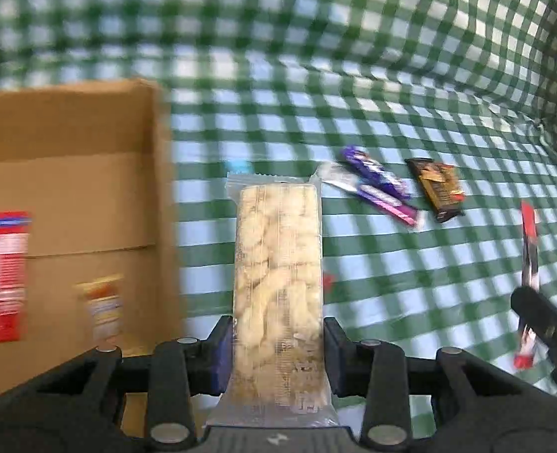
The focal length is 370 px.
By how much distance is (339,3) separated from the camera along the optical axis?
532 millimetres

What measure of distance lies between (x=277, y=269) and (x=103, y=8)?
0.54m

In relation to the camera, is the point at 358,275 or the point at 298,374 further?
the point at 358,275

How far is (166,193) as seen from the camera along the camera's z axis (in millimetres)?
281

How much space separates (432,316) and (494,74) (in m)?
0.59

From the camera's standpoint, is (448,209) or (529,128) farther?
(529,128)

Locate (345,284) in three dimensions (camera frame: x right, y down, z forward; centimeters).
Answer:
(7.8, 6.7, 42.1)

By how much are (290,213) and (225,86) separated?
448mm

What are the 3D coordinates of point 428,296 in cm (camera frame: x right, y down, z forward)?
(18.9, 8.7, 43.4)

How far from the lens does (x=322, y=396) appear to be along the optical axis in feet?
0.44

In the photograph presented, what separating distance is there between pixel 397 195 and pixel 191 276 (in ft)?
0.99

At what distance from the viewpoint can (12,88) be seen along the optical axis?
0.46 metres

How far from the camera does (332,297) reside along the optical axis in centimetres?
40.8

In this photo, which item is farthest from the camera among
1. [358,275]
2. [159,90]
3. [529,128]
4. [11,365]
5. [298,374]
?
[529,128]

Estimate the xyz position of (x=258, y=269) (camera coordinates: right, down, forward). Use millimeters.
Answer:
(-8, 18, 157)

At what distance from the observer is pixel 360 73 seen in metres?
0.64

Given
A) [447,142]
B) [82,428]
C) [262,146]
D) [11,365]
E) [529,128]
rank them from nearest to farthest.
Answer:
1. [82,428]
2. [11,365]
3. [262,146]
4. [447,142]
5. [529,128]

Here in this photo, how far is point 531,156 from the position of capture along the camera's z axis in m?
0.69

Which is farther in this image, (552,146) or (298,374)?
(552,146)

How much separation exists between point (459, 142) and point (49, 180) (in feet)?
2.20

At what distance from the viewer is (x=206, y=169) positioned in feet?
1.52

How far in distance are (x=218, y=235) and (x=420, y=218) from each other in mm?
285

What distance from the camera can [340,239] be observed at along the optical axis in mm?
454
